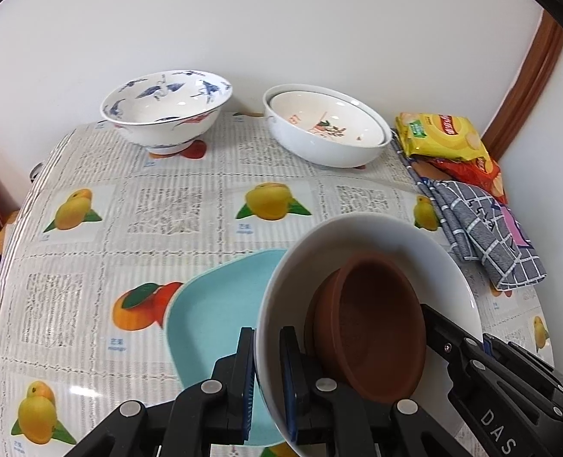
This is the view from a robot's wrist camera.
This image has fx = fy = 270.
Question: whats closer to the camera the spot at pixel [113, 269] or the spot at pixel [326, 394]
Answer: spot at pixel [326, 394]

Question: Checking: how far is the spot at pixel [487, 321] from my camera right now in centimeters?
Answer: 27.7

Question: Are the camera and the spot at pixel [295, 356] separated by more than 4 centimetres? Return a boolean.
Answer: True

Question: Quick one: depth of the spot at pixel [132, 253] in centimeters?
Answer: 23.8

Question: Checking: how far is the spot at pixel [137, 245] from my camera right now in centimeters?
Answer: 24.5

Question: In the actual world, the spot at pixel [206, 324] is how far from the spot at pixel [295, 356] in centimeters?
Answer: 13.9

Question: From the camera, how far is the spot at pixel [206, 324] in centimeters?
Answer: 20.3

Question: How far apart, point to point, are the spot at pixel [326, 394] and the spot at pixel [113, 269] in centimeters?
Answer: 24.0

